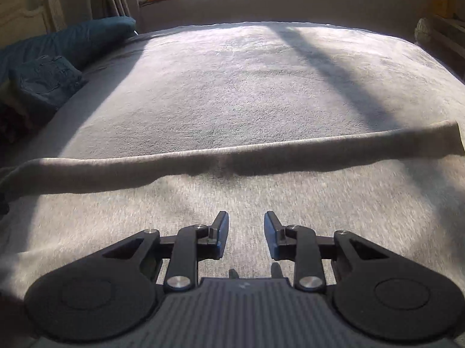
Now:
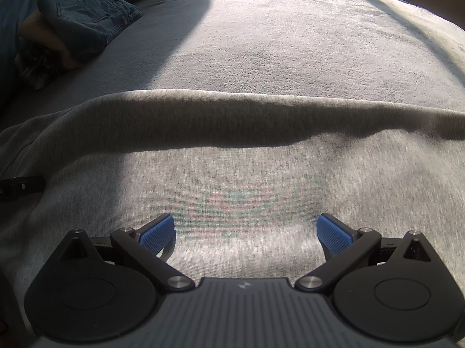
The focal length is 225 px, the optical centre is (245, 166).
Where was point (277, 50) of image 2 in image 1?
[138, 117]
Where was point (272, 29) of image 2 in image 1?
[151, 95]
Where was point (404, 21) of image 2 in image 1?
[310, 51]
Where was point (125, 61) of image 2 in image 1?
[58, 130]
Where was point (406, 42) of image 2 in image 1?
[288, 75]
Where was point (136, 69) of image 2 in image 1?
[60, 138]
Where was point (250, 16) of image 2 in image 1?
[145, 83]
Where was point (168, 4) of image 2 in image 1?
[107, 70]
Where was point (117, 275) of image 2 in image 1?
on the gripper
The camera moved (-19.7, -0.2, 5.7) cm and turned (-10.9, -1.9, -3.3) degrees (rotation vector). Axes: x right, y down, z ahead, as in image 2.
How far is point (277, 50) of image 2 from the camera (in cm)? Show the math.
Match in image 1: (138, 117)
Lens distortion: too large to triangulate
Estimated depth ≈ 25.8 cm
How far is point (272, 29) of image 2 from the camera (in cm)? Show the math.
Match in image 1: (151, 95)
Lens distortion: too large to triangulate
Estimated depth ≈ 29.7 cm
